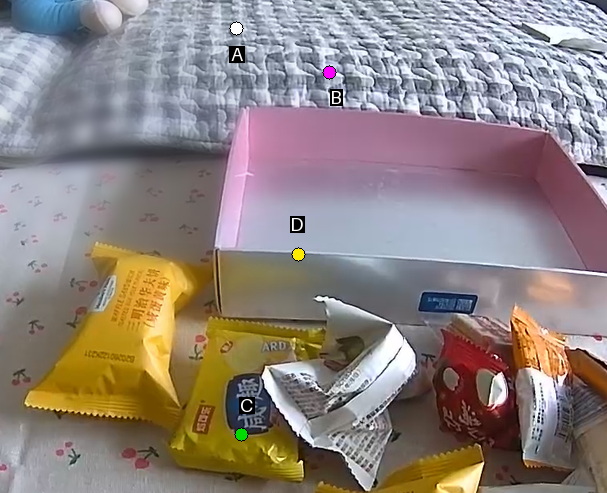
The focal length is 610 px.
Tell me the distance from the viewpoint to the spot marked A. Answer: Judging by eye, the spot marked A is 611 millimeters from the camera.
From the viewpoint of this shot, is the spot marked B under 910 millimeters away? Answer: Yes.
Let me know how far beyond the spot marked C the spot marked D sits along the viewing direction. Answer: Subtracting the depth of the spot marked C from that of the spot marked D gives 60 millimeters.
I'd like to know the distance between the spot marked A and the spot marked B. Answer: Measured point to point, the spot marked A and the spot marked B are 147 millimeters apart.
